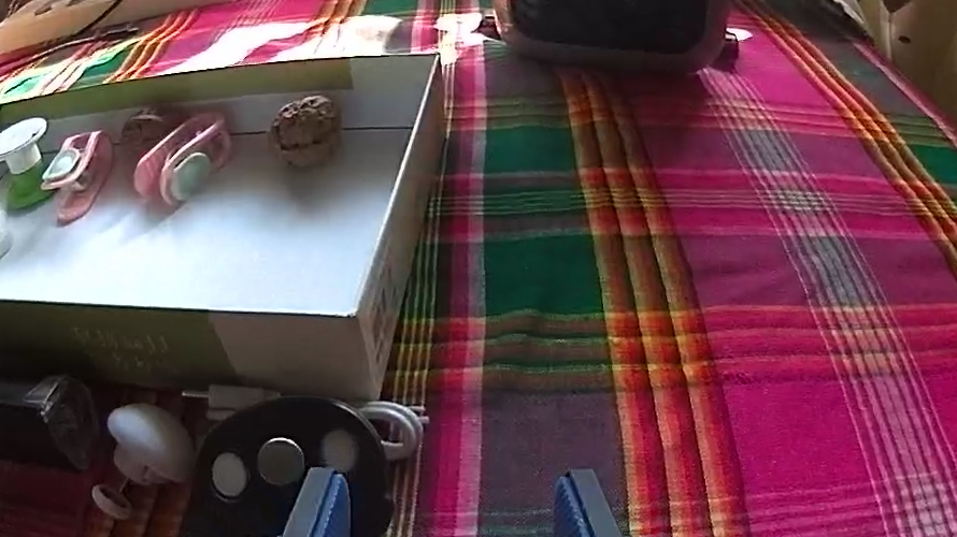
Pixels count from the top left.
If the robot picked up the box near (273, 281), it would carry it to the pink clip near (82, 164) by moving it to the left in the frame.
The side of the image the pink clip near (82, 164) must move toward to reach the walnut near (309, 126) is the right.
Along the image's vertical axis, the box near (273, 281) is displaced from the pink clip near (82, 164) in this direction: down.
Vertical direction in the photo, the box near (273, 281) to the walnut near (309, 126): up.
